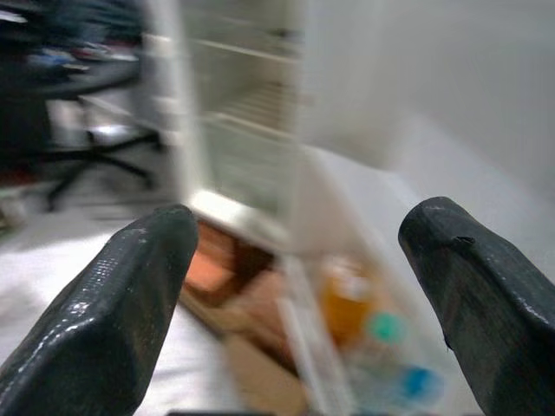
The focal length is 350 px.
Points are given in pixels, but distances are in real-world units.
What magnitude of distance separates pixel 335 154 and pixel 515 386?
0.384m

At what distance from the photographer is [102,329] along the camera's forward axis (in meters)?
0.057

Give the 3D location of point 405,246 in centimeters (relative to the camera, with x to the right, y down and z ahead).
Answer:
(3.6, 1.1, 10.1)

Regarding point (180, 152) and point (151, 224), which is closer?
point (151, 224)

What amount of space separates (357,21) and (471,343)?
37.2cm

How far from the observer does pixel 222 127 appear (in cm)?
82.2

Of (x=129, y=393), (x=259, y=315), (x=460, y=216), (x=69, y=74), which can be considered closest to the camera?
(x=129, y=393)

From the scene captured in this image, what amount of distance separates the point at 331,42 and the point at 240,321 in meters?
0.728

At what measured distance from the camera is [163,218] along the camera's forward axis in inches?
3.28

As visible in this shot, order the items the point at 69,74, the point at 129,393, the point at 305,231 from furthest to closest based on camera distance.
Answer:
the point at 69,74
the point at 305,231
the point at 129,393

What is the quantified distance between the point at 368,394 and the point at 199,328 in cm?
59.6

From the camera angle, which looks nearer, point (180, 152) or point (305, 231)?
point (305, 231)

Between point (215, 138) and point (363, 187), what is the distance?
55.0 centimetres

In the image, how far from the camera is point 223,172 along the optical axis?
904mm

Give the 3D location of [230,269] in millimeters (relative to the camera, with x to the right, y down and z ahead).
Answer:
(-137, 170, 963)

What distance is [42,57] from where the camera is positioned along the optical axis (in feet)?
3.128

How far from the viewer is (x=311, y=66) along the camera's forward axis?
40.6 centimetres

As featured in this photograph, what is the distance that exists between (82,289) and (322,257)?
0.502 meters

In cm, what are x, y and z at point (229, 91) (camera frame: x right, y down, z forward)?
(-12.6, -28.7, 87.0)

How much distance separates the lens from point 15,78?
0.930 meters

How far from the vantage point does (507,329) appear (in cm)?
6.1

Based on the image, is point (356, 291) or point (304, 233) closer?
point (356, 291)

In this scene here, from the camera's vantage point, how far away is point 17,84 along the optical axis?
0.934 metres
